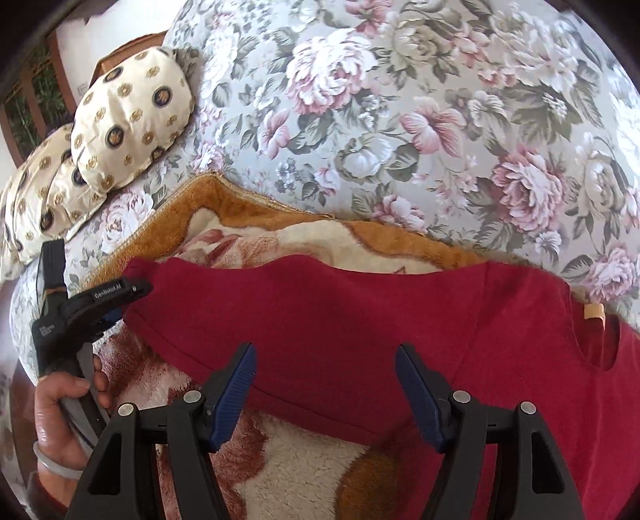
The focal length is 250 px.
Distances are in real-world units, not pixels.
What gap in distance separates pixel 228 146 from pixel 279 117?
0.109 metres

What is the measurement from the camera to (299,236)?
0.259 m

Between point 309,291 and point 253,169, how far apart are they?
0.778ft

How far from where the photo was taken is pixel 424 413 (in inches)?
2.90

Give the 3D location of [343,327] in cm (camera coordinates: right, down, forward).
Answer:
(1.5, 3.2, 17.5)

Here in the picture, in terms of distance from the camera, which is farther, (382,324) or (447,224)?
(447,224)

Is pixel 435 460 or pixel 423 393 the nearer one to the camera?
pixel 423 393

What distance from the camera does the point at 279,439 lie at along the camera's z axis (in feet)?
0.484

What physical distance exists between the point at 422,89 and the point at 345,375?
0.268 meters

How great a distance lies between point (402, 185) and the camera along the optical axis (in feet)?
0.769

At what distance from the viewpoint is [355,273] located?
214 mm

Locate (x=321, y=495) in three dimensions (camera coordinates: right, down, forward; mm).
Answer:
(-1, 140, 118)

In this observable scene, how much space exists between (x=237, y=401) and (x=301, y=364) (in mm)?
84

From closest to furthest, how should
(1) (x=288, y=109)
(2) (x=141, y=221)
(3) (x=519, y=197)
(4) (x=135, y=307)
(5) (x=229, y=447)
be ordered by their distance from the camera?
(5) (x=229, y=447)
(3) (x=519, y=197)
(4) (x=135, y=307)
(1) (x=288, y=109)
(2) (x=141, y=221)

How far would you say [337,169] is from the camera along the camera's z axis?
263mm

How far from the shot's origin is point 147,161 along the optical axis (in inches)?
11.82

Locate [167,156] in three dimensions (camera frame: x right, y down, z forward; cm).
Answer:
(-28.2, -23.2, 33.8)

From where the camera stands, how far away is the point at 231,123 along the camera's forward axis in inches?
11.78

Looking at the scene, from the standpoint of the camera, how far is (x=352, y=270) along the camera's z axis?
23.8cm

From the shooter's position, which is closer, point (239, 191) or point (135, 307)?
point (135, 307)

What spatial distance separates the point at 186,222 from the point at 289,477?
35.9cm

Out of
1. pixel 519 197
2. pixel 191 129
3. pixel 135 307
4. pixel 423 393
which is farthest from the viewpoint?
pixel 191 129

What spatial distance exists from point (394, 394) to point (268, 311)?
0.118 m
